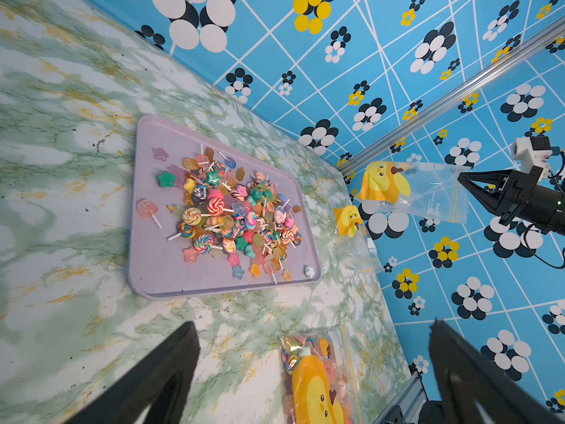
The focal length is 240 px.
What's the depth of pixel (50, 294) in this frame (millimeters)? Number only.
253

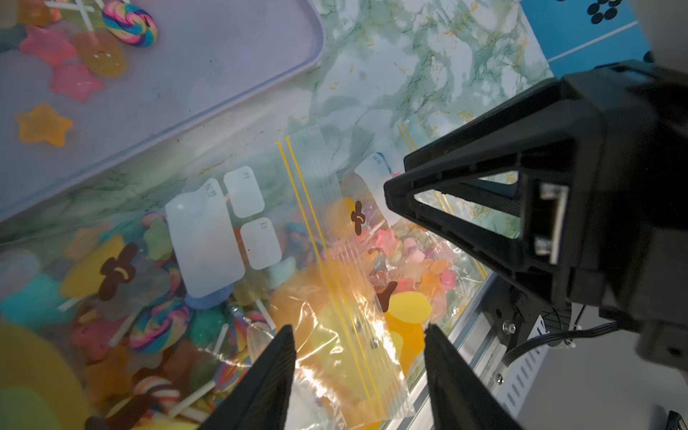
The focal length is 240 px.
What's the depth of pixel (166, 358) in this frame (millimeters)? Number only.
123

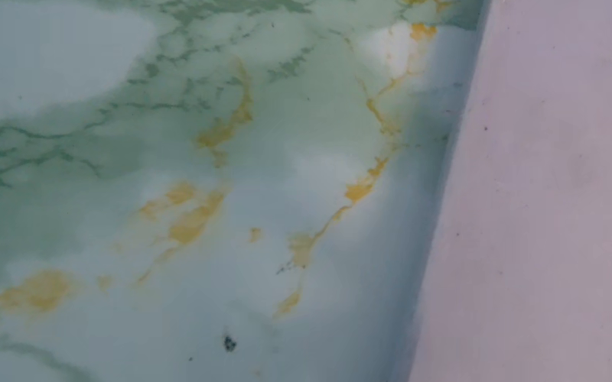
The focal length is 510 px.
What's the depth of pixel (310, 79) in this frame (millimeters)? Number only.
123

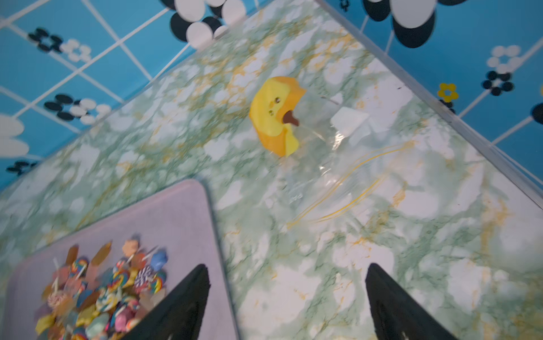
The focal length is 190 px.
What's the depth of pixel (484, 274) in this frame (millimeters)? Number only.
213

